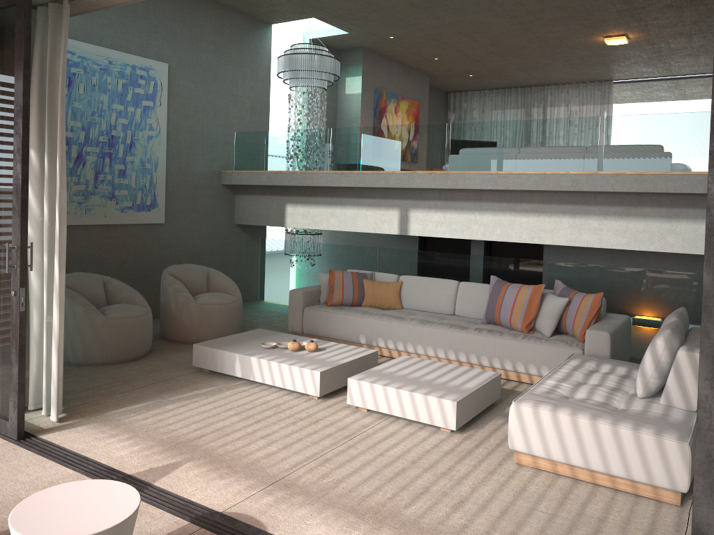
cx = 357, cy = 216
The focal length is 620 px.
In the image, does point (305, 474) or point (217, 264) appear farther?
point (217, 264)

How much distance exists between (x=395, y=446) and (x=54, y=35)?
3.67 metres

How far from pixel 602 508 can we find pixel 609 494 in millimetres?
203

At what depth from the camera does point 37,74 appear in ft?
14.4

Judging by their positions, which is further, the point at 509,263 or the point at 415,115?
the point at 415,115

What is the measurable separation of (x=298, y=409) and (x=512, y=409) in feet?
5.58

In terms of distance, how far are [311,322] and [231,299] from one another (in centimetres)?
95

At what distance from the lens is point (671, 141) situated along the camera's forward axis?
5882 millimetres

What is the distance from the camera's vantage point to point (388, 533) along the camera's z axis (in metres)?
3.00

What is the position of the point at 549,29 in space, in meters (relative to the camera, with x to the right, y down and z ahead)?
(2.94, -2.84, 9.39)

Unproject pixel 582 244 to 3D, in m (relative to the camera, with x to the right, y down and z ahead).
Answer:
(2.35, 0.29, 6.41)

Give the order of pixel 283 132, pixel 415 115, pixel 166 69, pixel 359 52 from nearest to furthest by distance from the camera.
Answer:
pixel 166 69, pixel 283 132, pixel 359 52, pixel 415 115

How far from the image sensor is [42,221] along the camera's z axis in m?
4.40

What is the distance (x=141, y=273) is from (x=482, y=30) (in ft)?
20.2

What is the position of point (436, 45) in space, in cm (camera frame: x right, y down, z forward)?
(137, -292, 1057)

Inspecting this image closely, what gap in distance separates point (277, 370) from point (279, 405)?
1.24ft

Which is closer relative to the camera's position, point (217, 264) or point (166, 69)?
point (166, 69)

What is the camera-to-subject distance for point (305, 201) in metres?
8.36

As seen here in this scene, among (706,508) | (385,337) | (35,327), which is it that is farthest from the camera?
(385,337)

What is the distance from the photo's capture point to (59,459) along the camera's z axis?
373cm

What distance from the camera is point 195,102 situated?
8.36 metres

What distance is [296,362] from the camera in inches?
201

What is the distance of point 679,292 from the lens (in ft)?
20.9
